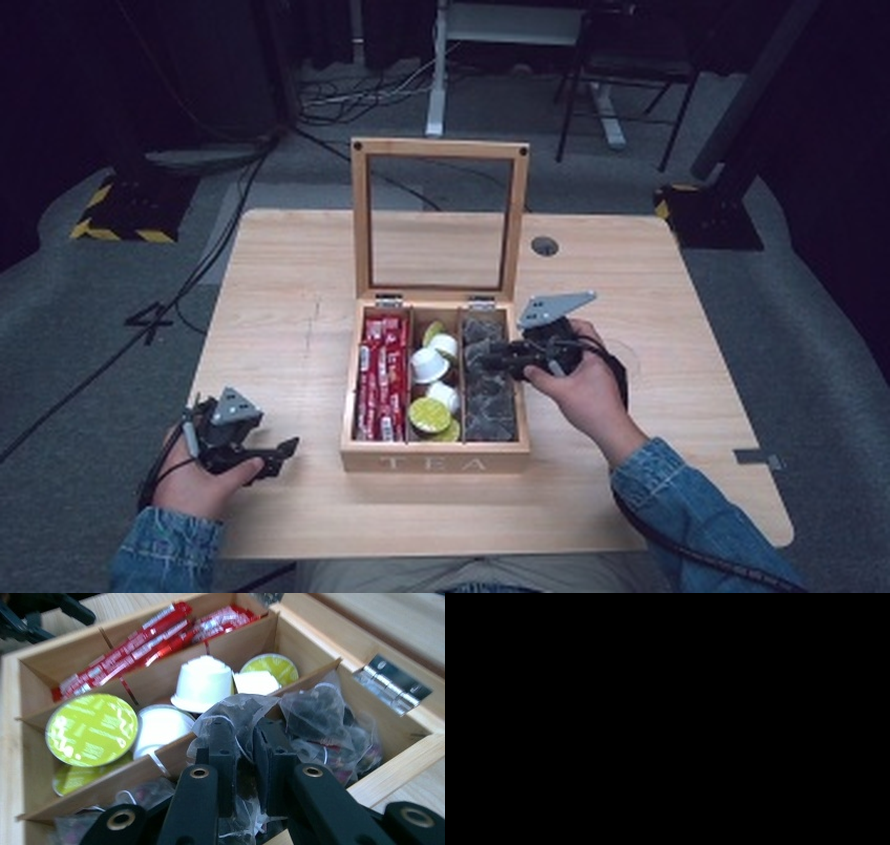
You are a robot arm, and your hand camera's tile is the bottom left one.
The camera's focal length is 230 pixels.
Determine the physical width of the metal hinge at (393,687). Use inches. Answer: My estimate is 0.8 in.
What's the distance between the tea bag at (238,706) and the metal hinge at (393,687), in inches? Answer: Somewhere around 4.2 in.
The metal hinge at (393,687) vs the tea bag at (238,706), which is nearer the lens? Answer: The tea bag is closer.
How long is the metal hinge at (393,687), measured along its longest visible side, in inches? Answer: About 1.5 in.
